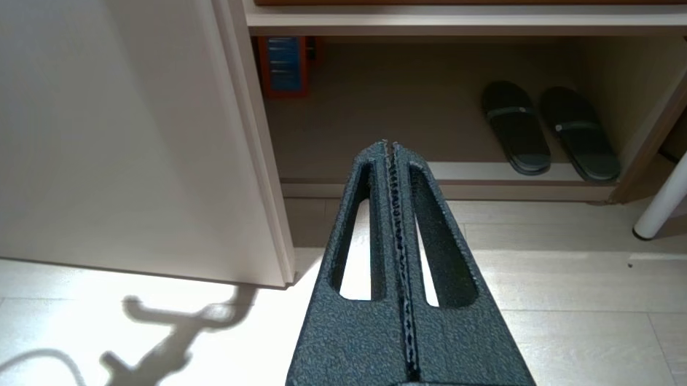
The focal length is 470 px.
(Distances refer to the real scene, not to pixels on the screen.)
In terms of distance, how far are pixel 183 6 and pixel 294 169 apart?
582mm

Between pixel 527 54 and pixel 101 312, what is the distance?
1.144 m

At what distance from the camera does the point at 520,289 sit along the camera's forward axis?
0.888 m

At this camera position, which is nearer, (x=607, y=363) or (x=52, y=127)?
(x=52, y=127)

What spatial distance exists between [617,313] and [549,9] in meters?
0.546

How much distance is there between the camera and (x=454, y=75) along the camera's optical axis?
1.177 meters

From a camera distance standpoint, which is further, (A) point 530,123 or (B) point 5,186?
(A) point 530,123

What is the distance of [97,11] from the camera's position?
0.488m

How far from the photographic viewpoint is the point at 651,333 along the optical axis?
2.696 feet

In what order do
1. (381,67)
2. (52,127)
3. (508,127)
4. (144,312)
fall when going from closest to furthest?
(52,127)
(144,312)
(508,127)
(381,67)

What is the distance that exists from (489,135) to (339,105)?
1.172 feet

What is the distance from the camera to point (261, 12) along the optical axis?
28.92 inches

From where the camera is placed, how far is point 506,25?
69.8cm

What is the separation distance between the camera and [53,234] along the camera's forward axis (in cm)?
85.8

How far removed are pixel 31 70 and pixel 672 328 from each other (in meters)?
1.064

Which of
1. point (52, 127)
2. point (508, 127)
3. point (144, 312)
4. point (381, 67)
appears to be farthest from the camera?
point (381, 67)

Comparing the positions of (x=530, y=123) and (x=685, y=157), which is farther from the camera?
(x=530, y=123)

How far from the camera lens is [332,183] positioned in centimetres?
100.9

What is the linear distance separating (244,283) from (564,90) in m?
0.836

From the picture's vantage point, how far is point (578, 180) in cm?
95.9

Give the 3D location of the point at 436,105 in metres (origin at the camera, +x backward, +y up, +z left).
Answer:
(-1.122, 0.209, -0.221)

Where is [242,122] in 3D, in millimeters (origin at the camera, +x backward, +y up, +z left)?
(-590, 89, 127)

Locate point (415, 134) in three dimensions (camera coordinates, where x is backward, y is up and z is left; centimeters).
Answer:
(-107.5, 13.5, -16.3)
